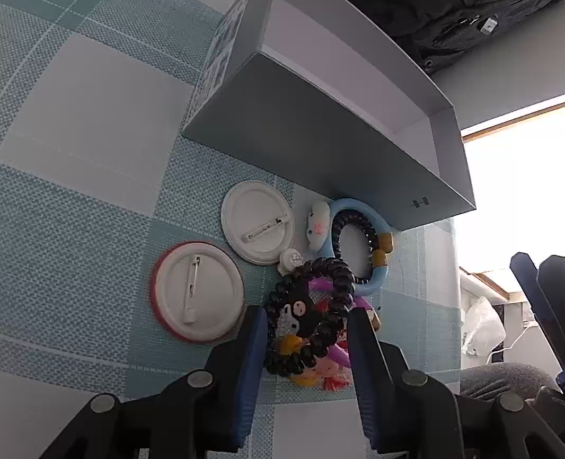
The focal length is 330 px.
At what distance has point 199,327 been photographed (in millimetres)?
125

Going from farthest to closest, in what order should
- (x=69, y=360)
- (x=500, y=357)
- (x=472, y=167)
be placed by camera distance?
(x=500, y=357), (x=472, y=167), (x=69, y=360)

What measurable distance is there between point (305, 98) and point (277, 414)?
13.9 cm

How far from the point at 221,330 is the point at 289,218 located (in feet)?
0.218

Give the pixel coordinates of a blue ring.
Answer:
(361, 242)

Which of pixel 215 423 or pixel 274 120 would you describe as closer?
pixel 215 423

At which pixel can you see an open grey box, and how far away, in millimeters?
(347, 141), 140 millimeters

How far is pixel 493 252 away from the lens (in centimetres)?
86.3

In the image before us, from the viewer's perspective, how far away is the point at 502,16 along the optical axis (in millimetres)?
338

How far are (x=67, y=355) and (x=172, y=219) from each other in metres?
0.070

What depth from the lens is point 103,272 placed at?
10.8 cm

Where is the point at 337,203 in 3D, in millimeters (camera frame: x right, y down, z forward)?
(31, -15, 184)

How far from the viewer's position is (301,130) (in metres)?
0.135

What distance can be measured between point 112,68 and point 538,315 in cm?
30.5

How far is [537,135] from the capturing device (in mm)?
384

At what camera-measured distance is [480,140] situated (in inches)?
17.30

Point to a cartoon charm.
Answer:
(305, 311)

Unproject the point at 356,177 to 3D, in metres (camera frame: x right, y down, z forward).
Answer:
(0.039, -0.028, 0.169)

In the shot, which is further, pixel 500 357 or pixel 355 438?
pixel 500 357

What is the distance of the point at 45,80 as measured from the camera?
10.2 centimetres
